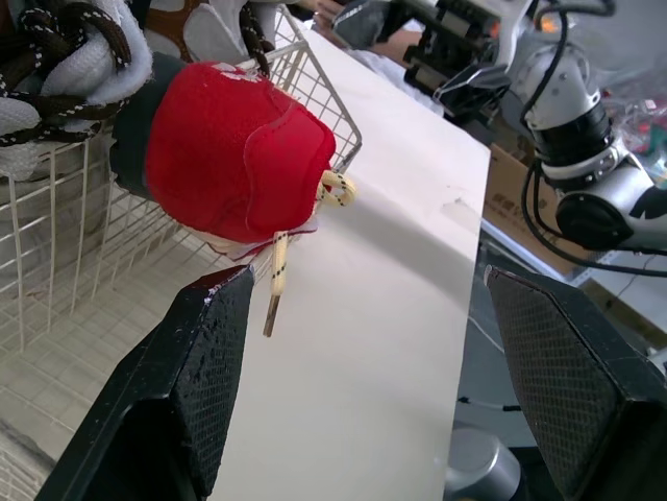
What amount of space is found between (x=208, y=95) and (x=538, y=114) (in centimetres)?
28.6

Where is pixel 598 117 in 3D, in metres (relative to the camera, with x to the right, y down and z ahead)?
(0.208, -0.103, 0.321)

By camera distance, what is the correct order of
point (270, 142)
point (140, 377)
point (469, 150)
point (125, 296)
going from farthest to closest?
point (469, 150) → point (125, 296) → point (270, 142) → point (140, 377)

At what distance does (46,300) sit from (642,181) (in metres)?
0.429

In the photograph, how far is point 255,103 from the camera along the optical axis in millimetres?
148

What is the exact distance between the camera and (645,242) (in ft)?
1.107

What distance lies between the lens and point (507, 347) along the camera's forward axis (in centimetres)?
9.4

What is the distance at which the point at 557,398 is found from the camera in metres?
0.072

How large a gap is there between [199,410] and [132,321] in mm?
204

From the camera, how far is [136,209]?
214 millimetres

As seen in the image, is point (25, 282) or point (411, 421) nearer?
point (25, 282)

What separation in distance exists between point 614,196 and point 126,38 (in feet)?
1.199

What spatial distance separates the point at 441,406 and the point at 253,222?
0.219 m

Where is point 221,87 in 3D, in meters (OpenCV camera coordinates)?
(-0.041, -0.057, 0.146)

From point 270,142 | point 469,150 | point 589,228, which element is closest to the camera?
point 270,142

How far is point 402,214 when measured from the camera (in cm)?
45.8

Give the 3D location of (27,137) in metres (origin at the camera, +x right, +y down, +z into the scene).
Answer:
(-0.076, -0.027, 0.101)

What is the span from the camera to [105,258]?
0.749 ft

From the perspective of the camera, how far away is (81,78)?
101 mm

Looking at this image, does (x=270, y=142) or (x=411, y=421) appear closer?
(x=270, y=142)

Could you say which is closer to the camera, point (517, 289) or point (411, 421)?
point (517, 289)

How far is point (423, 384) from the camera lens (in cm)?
30.7

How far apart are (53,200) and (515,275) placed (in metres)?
0.155
